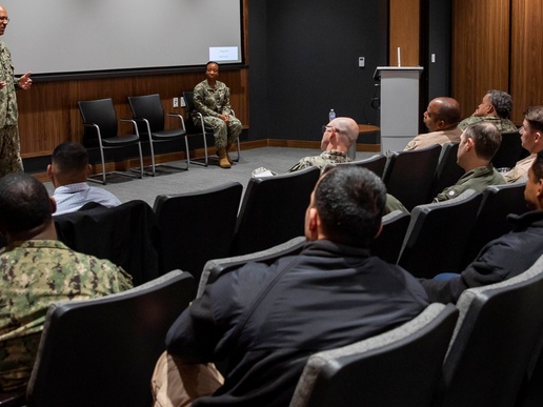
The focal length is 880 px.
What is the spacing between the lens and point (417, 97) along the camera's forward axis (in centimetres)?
944

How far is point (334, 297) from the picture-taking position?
1888 mm

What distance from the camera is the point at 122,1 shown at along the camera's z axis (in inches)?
385

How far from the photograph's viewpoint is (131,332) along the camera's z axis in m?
2.35

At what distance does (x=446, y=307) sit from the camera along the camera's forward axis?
1856 mm

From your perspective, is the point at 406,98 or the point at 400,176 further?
the point at 406,98

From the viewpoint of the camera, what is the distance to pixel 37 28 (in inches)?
355

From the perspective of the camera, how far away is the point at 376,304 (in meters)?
1.93

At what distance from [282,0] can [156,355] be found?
932 cm

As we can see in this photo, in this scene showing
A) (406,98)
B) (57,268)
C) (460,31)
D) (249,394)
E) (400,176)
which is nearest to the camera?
(249,394)

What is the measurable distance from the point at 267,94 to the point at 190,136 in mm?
1324

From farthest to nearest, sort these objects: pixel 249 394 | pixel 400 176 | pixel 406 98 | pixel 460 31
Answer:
pixel 460 31 > pixel 406 98 > pixel 400 176 > pixel 249 394

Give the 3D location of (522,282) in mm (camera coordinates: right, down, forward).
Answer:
(616, 194, 2114)

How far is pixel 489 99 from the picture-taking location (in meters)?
6.01

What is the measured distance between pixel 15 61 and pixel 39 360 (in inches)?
284

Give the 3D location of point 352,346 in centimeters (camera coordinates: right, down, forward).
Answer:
(15, 27, 168)

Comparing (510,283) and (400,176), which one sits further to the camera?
(400,176)

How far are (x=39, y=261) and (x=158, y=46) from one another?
8.06 m

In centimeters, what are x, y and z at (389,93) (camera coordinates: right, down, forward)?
(130, -121, 952)

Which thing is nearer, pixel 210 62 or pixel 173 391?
pixel 173 391

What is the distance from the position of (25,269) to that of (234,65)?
28.7ft

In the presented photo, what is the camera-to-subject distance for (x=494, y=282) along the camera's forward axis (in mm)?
2532

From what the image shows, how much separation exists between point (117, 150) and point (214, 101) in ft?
4.13
